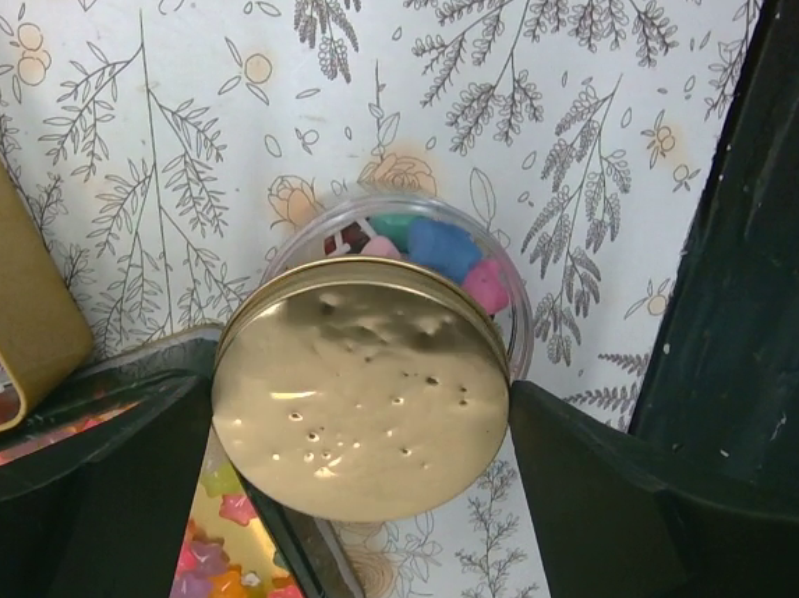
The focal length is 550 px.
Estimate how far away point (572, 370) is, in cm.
23.1
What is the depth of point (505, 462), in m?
0.25
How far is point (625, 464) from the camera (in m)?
0.09
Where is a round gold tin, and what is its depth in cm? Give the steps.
Position in the image: (361, 377)
Opposite edges: (214, 388), (506, 388)
Size in pixels = 506 − 214 = 292 px
Real size ≈ 7.6 cm
Distance = focal length × real size ÷ size in pixels = 550 × 7.6 ÷ 292 = 14.3 cm
